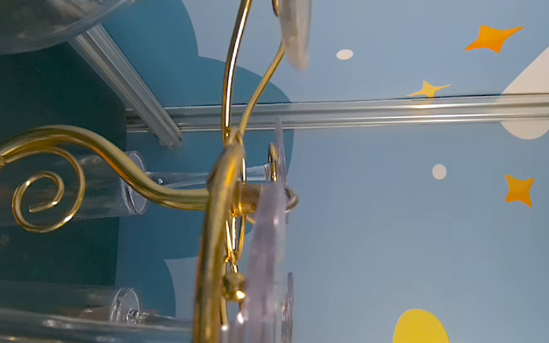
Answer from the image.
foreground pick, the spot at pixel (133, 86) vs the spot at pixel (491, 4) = the spot at pixel (491, 4)
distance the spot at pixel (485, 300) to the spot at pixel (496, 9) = 41.6 centimeters
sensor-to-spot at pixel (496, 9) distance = 54.1 centimeters
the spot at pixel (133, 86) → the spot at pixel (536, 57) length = 58.4 centimeters
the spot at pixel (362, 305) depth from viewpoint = 71.1 centimeters
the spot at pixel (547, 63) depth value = 64.6 centimeters
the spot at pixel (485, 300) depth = 69.6 centimeters
